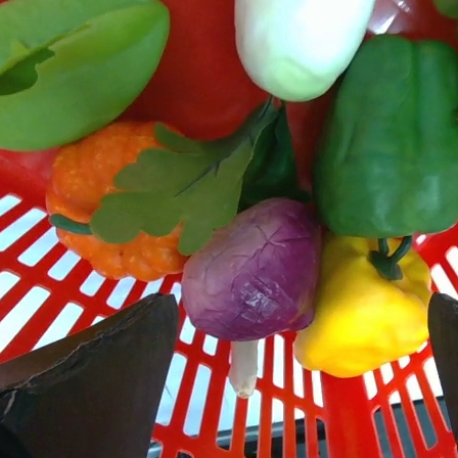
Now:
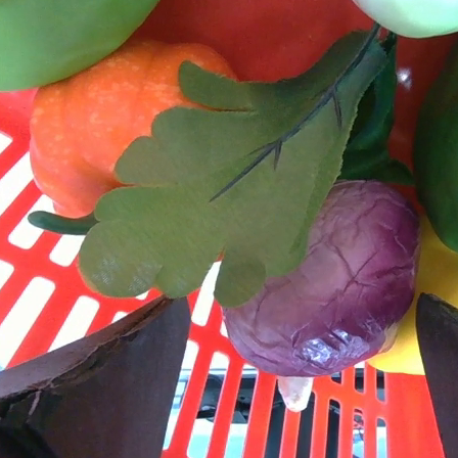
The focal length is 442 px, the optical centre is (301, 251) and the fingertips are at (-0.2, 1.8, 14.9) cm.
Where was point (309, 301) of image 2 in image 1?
[240, 256]
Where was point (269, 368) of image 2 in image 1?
[217, 318]
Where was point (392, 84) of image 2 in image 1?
[288, 134]
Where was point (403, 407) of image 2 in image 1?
[339, 413]
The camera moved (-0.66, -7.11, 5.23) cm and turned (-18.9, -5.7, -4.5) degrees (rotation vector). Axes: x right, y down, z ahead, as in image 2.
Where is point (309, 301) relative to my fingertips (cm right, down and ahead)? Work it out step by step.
Match in image 1: (240, 256)
Lens distortion: small
Corrected for the turn = (240, 256) rotated by (18.9, 5.7, 4.5) degrees = (288, 103)
Shift in y = 103 - 301 = -198 px
Pixels from centre = 103 - 251 = -148 px
Depth = (focal length × move down - pixels from centre × move ahead) / shift = (442 × (-7.11) - (-148) × 5.23) / (-198) = (-3142.62 - (-774.04)) / (-198) = -2368.58 / (-198) = 12.0 cm
Right of the camera = (x - centre x) × depth / focal length = (309 - 301) × 12.0 / 442 = 0.2 cm
Down from the camera = (y - centre y) × depth / focal length = (301 - 251) × 12.0 / 442 = 1.4 cm
Offset = (right, down, depth) - fingertips = (0.2, 1.4, 12.0) - (-0.2, 1.8, 14.9) = (0.4, -0.4, -2.9) cm
Between the fingers? no
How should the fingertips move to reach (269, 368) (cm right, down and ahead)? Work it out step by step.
Match in image 1: (217, 318)
Lens distortion: small
Corrected for the turn = (217, 318) rotated by (18.9, 5.7, 4.5) degrees = (263, 166)
Shift in y = 166 - 368 = -202 px
Pixels from centre = 166 - 251 = -85 px
Depth = (focal length × move down - pixels from centre × move ahead) / shift = (442 × (-7.11) - (-85) × 5.23) / (-202) = (-3142.62 - (-444.55)) / (-202) = -2698.07 / (-202) = 13.4 cm
Right of the camera = (x - centre x) × depth / focal length = (269 - 301) × 13.4 / 442 = -1.0 cm
Down from the camera = (y - centre y) × depth / focal length = (368 - 251) × 13.4 / 442 = 3.5 cm
Offset = (right, down, depth) - fingertips = (-1.0, 3.5, 13.4) - (-0.2, 1.8, 14.9) = (-0.8, 1.7, -1.5) cm
Between the fingers? yes
